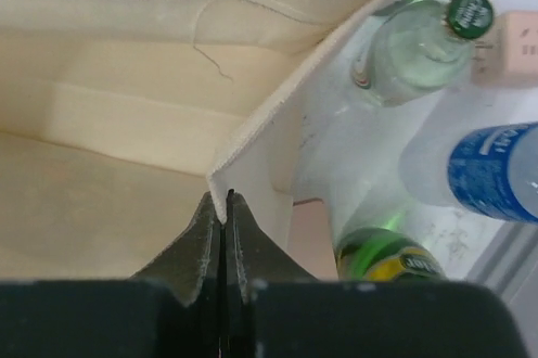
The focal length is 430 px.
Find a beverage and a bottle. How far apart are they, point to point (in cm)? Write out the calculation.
Beverage: at (370, 254), depth ≈ 31.9 cm
Bottle: at (423, 43), depth ≈ 27.1 cm
Difference across the image ≈ 14.8 cm
Depth difference = 31.9 - 27.1 = 4.8 cm
Straight-line distance = √(difference across the image² + depth difference²) = √(14.8² + 4.8²) = 15.6 cm
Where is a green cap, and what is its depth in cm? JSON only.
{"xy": [469, 18], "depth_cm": 24.0}
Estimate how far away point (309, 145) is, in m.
0.407
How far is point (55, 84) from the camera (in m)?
0.331
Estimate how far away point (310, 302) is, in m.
0.033
